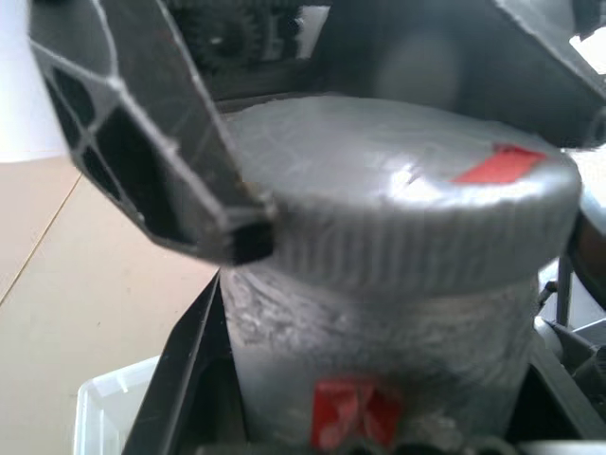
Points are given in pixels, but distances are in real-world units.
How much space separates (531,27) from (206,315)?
0.070m

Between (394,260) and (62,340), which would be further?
(62,340)

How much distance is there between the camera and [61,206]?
1.536 ft

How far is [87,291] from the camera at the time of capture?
0.339m

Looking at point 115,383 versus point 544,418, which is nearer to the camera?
point 544,418

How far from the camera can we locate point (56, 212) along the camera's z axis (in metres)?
0.454

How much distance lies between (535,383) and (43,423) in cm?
28.7

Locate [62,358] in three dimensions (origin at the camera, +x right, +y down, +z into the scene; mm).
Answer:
(-182, 98, 279)

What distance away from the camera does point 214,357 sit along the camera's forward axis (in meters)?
0.061

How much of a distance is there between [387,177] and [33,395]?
1.011 feet

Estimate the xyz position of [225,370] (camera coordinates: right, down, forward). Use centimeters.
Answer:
(-1.3, 2.3, 6.1)

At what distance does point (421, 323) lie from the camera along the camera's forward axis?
56mm

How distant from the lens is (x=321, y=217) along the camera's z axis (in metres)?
0.050

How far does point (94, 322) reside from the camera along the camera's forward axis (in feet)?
1.008

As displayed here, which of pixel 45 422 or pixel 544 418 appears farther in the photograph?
pixel 45 422

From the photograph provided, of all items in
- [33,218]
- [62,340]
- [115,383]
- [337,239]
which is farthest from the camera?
[33,218]

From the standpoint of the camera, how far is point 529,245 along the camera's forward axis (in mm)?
54

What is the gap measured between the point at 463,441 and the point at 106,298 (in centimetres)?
33.7

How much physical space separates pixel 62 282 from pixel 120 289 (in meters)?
0.063

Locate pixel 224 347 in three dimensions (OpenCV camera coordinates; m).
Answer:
(-0.013, 0.020, 0.062)

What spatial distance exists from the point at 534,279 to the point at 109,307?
13.24 inches

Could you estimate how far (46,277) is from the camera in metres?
0.358

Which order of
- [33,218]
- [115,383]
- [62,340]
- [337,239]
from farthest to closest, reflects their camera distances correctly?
[33,218] → [62,340] → [115,383] → [337,239]
